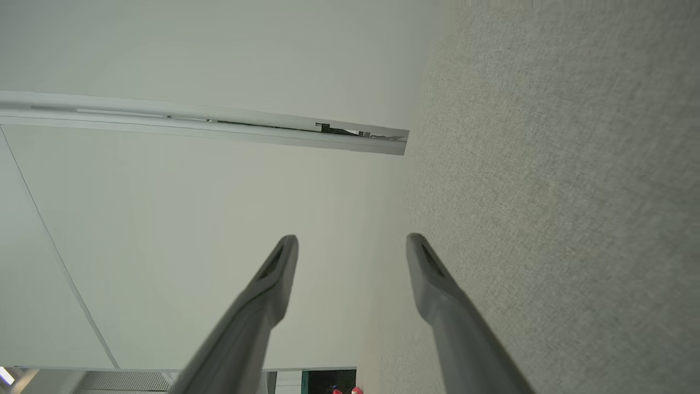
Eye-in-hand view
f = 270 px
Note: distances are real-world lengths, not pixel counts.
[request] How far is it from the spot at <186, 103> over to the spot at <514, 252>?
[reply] 717 mm or so.
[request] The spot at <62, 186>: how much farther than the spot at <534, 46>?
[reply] 492 mm more distance.
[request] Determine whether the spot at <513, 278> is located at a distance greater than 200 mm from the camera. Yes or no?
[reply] No.
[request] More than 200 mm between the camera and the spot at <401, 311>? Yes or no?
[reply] Yes.
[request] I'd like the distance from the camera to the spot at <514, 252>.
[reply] It's roughly 165 mm from the lens.
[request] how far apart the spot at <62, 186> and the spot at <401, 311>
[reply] 879 mm
